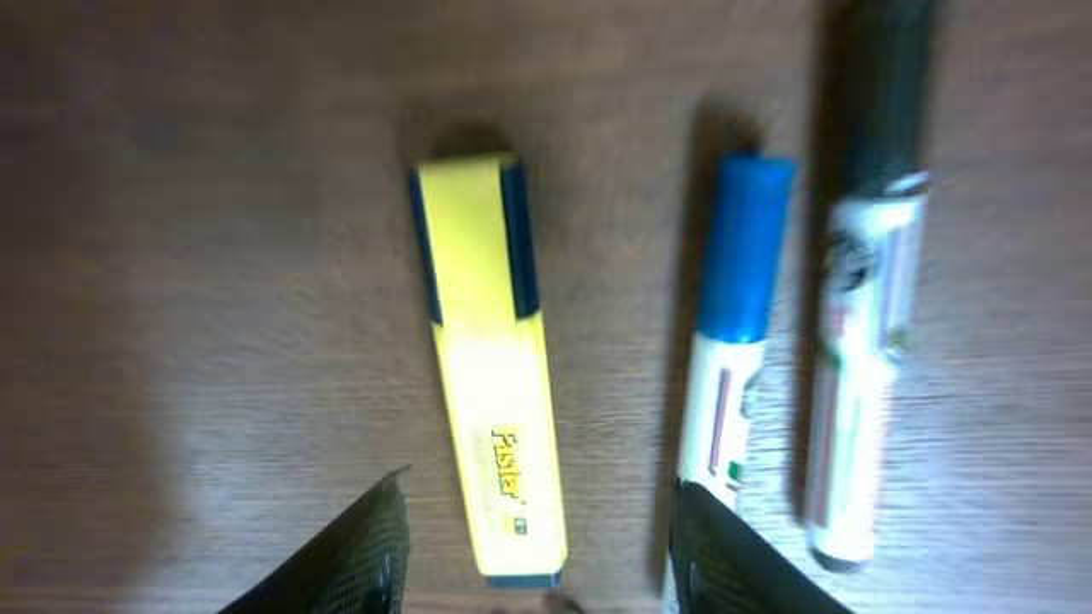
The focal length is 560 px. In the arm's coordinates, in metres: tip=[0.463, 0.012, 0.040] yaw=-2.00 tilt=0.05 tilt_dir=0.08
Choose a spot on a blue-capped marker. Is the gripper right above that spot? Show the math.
Blue-capped marker: at (753, 178)
Spot straight below the gripper: (545, 399)
Gap right in the image ≈ 0.040 m
Gap up in the image ≈ 0.050 m
Image right, in the arm's axes = (cos(yaw), sin(yaw)) = (cos(-2.00), sin(-2.00)) = (-0.416, -0.909)
Image up, in the arm's axes = (-sin(yaw), cos(yaw)) = (0.909, -0.416)
Move = gap right * image right + gap up * image up = 0.040 * (-0.416, -0.909) + 0.050 * (0.909, -0.416) = (0.029, -0.057) m
Target = tip + move = (0.463, 0.012) + (0.029, -0.057) = (0.492, -0.045) m
Length of the move = sqrt(0.029^2 + (-0.057)^2) = 0.064 m
Lined up (within 0.02 m)? 0.064 >= 0.02, so no
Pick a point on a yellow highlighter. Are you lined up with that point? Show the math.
Yellow highlighter: at (468, 188)
Spot straight below the gripper: (545, 399)
Gap right in the image ≈ -0.015 m
Gap up in the image ≈ 0.048 m
Image right, in the arm's axes = (cos(yaw), sin(yaw)) = (cos(-2.00), sin(-2.00)) = (-0.416, -0.909)
Image up, in the arm's axes = (-sin(yaw), cos(yaw)) = (0.909, -0.416)
Move = gap right * image right + gap up * image up = -0.015 * (-0.416, -0.909) + 0.048 * (0.909, -0.416) = (0.050, -0.006) m
Target = tip + move = (0.463, 0.012) + (0.050, -0.006) = (0.513, 0.006) m
Length of the move = sqrt(0.050^2 + (-0.006)^2) = 0.050 m
Lined up (within 0.02 m)? 0.050 >= 0.02, so no
